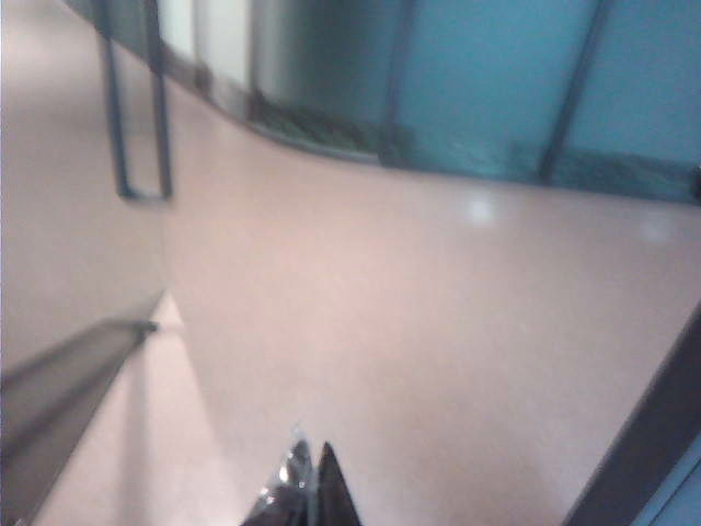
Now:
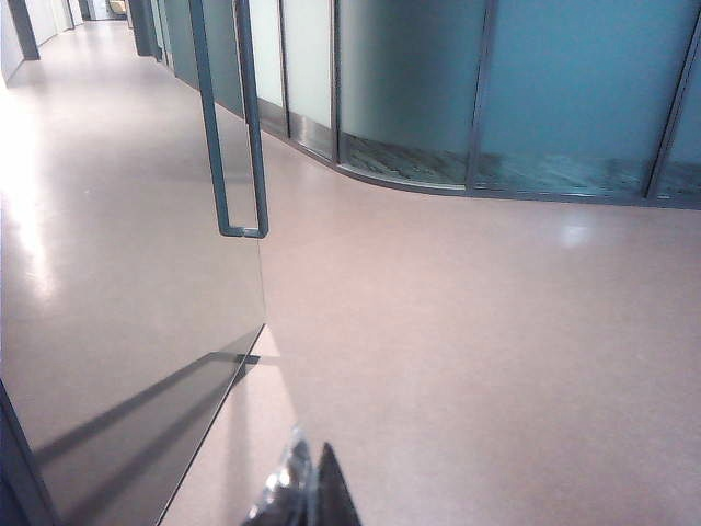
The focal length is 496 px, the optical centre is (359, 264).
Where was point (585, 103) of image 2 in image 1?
[494, 85]
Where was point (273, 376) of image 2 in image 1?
[173, 343]
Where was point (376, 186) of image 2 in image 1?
[289, 149]
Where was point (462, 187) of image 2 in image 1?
[375, 157]
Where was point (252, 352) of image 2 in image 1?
[151, 318]
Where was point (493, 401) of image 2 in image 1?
[391, 368]
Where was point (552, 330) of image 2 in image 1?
[449, 301]
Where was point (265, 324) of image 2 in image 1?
[166, 289]
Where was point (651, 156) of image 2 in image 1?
[548, 140]
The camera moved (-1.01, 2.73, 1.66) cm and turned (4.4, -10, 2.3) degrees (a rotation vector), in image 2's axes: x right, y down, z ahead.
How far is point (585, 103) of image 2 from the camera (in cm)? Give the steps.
Same point in image 1: (494, 85)
Lens distortion: small
Corrected for the turn = (494, 85) rotated by (-4.4, 10, -2.3) degrees = (581, 110)
Parallax in y = 110 - 103 = 7 px, too small to triangulate
Depth by eye: about 261.0 cm
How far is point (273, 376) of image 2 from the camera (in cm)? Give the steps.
Same point in image 1: (173, 343)
Lens distortion: small
Corrected for the turn = (173, 343) rotated by (-4.4, 10, -2.3) degrees = (268, 383)
Parallax in y = 383 - 376 = 7 px, too small to triangulate
Depth by eye: about 150.1 cm
